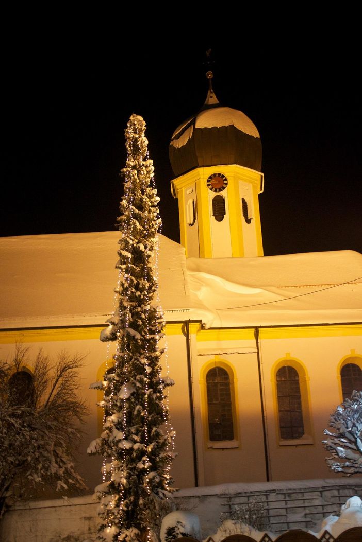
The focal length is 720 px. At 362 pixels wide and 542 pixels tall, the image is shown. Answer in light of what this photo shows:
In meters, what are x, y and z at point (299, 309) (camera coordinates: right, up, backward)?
(3.67, -1.20, -22.30)

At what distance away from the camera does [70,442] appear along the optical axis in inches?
712

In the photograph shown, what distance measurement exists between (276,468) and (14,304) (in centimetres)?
908

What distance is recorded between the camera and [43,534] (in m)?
16.8

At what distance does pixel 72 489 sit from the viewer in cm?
1834

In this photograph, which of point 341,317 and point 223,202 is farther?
point 223,202

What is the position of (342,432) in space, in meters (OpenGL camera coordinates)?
(3.59, -3.60, -15.98)

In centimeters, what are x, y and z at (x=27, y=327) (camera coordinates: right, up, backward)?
(-438, -160, -2045)

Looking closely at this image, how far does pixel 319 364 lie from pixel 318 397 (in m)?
1.01

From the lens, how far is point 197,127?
32344 mm

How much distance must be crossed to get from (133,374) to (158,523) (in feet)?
11.7

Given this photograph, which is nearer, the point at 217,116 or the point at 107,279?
the point at 107,279

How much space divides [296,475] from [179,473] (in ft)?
11.8

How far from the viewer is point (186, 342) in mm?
20938

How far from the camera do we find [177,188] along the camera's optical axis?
32.5m

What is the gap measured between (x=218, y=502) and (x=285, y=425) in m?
4.25

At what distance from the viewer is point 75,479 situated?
17.8 metres

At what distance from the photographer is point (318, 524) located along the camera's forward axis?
18000mm

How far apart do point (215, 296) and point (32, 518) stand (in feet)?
30.2

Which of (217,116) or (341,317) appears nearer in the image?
(341,317)

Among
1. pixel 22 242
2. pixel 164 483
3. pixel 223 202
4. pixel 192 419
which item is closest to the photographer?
pixel 164 483

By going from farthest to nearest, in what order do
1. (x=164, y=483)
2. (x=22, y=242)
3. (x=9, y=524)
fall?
(x=22, y=242)
(x=9, y=524)
(x=164, y=483)

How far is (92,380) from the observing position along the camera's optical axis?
20594 millimetres
